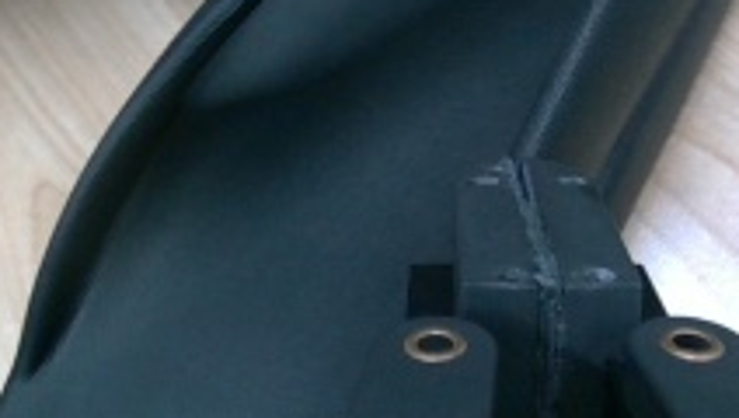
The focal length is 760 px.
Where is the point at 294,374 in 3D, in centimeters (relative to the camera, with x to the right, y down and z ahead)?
(-1.4, 3.3, 15.3)

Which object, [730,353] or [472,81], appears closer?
[730,353]

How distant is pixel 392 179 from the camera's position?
17.0 cm

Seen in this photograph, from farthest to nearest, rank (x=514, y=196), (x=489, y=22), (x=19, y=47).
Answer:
(x=19, y=47) > (x=489, y=22) > (x=514, y=196)

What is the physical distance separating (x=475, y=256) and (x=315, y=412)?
0.243 feet

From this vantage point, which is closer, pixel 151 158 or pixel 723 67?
pixel 723 67

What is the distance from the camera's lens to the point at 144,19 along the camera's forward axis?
0.22m

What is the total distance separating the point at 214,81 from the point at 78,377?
0.08 m

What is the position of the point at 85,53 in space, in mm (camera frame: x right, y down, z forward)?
(-78, -43, 218)

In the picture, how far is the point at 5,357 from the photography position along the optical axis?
181mm

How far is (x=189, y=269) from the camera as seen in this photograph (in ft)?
0.58

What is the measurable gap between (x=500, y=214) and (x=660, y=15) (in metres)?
0.10

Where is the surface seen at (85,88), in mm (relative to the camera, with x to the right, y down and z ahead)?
(-75, -32, 212)

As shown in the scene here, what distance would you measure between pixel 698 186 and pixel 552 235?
83 millimetres

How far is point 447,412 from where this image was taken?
64 millimetres

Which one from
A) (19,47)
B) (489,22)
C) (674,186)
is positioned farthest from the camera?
(19,47)

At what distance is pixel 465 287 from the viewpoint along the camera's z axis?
7.9 cm

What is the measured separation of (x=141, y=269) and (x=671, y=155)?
12.3cm

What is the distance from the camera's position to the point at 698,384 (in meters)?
0.06

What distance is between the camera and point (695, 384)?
0.06 meters

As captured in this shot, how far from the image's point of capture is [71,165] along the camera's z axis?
201 millimetres

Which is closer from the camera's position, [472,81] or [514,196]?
[514,196]

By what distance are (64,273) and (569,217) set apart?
13.4 centimetres
